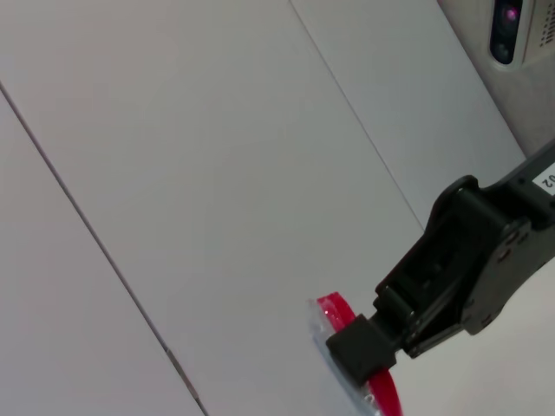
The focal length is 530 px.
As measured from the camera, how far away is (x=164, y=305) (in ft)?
1.386

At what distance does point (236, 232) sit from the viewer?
487 mm

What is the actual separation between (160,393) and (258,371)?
0.311 feet

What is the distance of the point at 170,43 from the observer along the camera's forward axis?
506 millimetres

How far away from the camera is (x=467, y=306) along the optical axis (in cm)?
22.2

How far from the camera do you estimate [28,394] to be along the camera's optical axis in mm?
343

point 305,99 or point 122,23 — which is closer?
point 122,23

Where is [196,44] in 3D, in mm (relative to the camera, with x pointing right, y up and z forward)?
(-74, 164, 525)

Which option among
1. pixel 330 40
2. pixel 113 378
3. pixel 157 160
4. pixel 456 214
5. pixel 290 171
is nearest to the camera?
pixel 456 214

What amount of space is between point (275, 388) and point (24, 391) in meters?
0.205

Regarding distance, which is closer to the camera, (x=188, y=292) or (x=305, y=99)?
(x=188, y=292)

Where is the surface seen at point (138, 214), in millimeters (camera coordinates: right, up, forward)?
(-109, -3, 433)

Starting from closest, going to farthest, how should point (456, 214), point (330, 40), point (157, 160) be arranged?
1. point (456, 214)
2. point (157, 160)
3. point (330, 40)

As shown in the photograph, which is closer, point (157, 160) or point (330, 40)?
point (157, 160)

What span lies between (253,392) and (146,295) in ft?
0.407

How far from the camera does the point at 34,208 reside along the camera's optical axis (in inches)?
15.05

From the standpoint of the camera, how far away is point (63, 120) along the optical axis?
42.0 centimetres

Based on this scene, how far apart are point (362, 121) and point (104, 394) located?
0.428m

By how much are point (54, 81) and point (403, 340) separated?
1.132 ft

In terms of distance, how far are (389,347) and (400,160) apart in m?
0.481

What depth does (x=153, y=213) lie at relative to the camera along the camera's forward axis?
441 mm

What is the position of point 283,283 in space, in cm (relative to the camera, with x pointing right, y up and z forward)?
(1.1, -7.0, 50.3)

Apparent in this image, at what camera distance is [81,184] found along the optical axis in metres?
0.412
